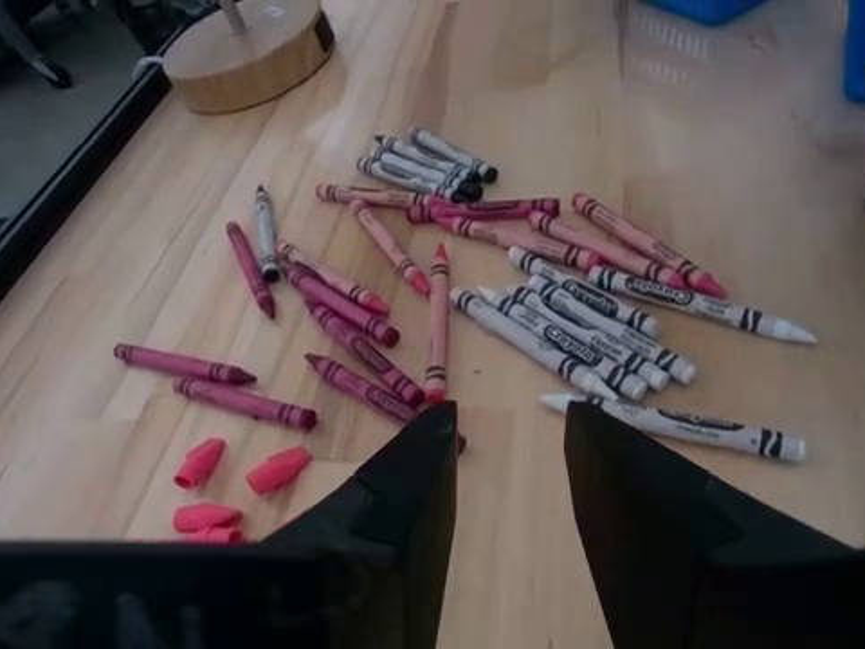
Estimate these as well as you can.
Q: Please report the left/right offset of the dark red crayon at (226,397) from the gripper.
[A] 0.12 m to the left
[B] 0.12 m to the right
A: A
Q: What is the Euclidean distance from the gripper fingertips to the silvery grey crayon at (469,305)?
[A] 0.33 m
[B] 0.70 m
[C] 0.16 m
A: C
Q: What's the along-axis gap between the gripper tips and the dark red crayon at (226,397)?
[A] 0.06 m
[B] 0.22 m
[C] 0.14 m
[D] 0.09 m
A: C
